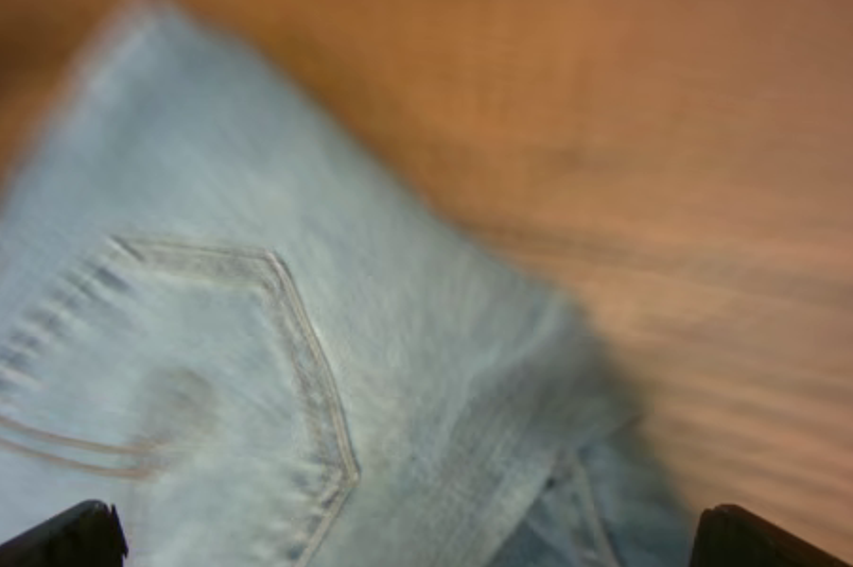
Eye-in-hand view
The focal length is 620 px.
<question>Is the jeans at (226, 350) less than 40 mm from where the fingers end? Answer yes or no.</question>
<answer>no</answer>
